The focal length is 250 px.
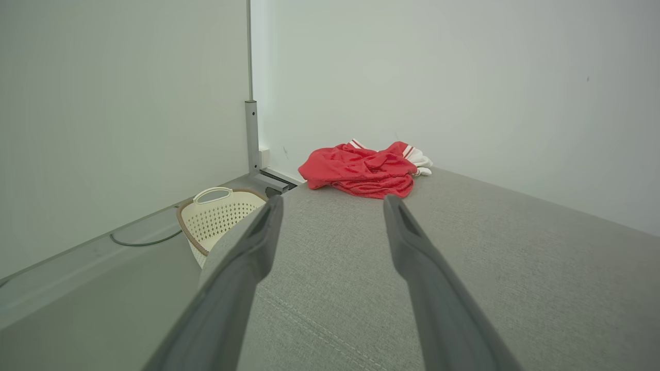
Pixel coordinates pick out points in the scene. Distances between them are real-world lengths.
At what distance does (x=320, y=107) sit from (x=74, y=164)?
710 millimetres

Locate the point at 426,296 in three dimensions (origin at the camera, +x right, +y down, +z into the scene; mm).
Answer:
(26, 28, 69)

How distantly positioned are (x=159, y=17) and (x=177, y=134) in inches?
12.16

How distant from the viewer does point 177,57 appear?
692 mm

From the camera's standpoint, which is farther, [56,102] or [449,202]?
[56,102]

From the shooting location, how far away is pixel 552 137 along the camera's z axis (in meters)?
0.589

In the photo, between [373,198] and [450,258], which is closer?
[450,258]

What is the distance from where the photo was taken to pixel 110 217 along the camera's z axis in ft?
2.184

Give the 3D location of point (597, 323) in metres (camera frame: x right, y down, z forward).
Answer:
(0.262, 0.127, 0.232)

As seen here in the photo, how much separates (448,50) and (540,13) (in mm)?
200

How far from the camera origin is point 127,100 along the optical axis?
0.618m

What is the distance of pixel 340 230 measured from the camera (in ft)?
1.133

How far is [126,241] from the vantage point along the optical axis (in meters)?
0.770

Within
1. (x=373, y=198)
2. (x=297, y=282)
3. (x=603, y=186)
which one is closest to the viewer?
(x=297, y=282)

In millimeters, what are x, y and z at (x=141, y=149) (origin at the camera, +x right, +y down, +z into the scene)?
(-533, -131, 684)

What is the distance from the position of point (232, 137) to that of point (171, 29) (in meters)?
0.378

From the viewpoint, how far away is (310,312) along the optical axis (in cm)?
25.2

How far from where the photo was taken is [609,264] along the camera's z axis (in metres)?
0.301

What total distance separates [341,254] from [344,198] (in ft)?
0.418

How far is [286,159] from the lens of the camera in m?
1.078

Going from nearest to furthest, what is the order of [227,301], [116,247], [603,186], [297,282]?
[227,301] < [297,282] < [603,186] < [116,247]

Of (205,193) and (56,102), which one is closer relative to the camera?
(56,102)

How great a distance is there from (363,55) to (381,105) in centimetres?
16.3
